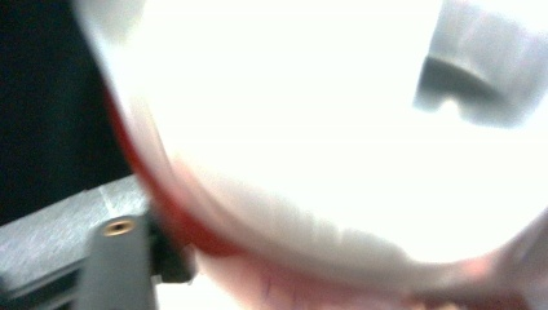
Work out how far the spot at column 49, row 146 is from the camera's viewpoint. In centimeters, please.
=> 95.4cm
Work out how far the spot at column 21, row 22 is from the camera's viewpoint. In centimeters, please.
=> 75.5cm
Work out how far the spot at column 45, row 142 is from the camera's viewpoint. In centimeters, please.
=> 94.0cm
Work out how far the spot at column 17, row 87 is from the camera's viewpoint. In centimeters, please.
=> 81.7cm
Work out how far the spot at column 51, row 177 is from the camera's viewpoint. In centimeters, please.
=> 101.3cm
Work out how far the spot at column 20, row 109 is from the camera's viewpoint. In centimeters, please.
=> 84.9cm
